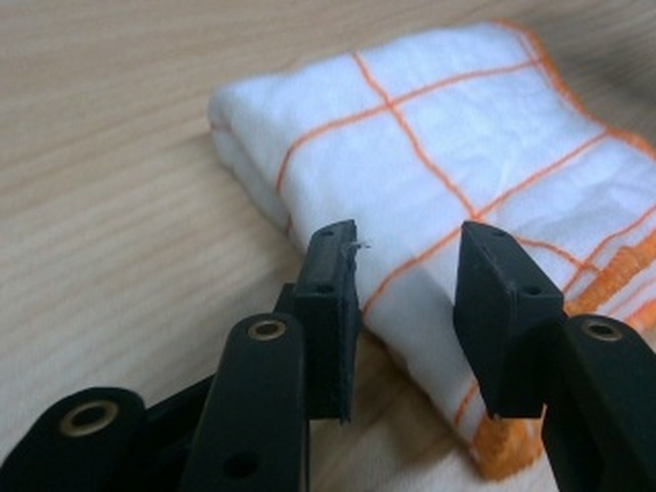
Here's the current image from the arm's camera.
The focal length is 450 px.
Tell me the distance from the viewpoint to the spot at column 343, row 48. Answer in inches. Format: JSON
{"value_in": 8}
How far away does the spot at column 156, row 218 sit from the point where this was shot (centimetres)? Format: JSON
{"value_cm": 13}
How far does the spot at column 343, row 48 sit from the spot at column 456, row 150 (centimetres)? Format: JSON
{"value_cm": 9}
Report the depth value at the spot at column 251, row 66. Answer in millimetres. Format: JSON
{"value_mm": 176}
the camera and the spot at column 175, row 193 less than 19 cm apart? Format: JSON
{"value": true}
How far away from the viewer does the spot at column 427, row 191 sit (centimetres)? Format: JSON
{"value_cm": 12}
